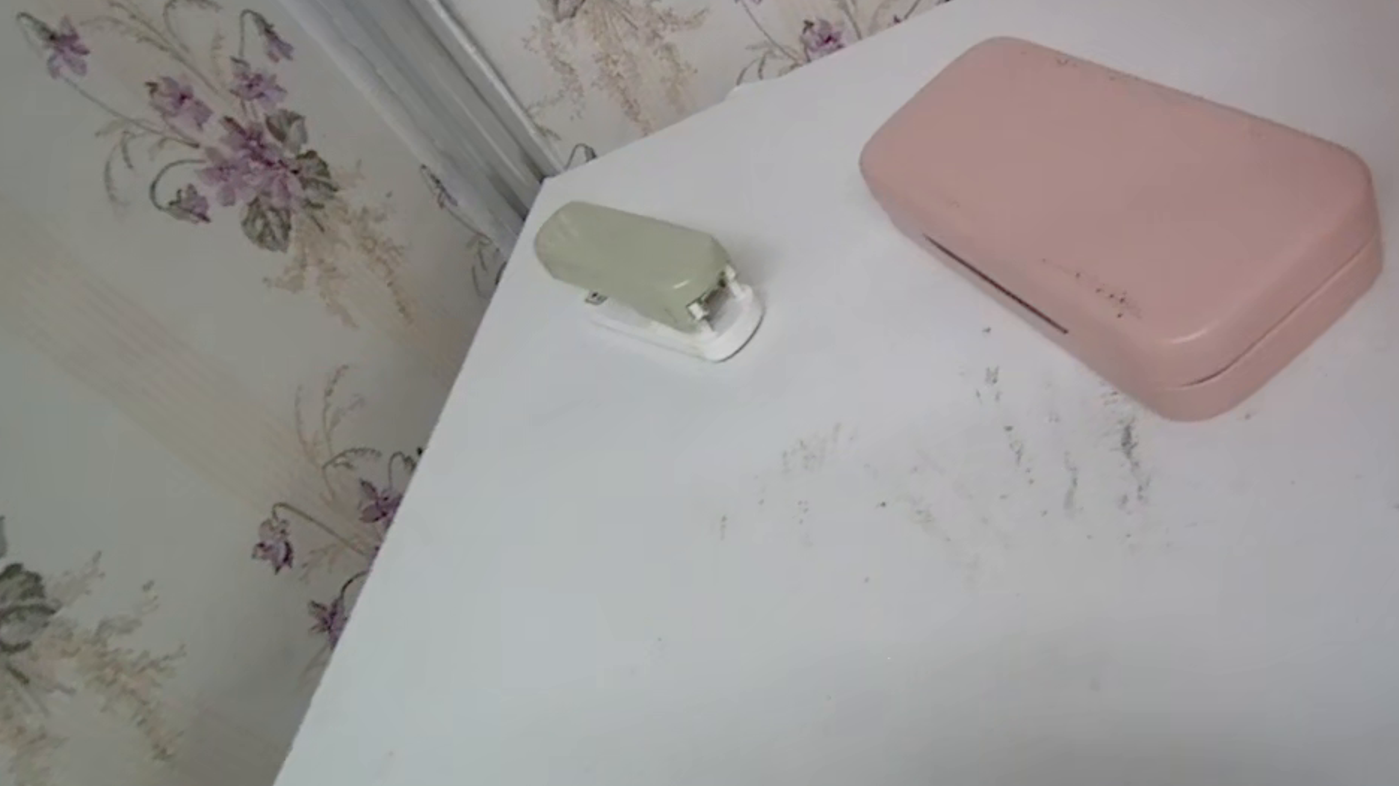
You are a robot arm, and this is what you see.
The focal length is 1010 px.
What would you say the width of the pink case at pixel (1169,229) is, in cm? 7.1 cm
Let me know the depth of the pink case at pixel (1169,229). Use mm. 249 mm
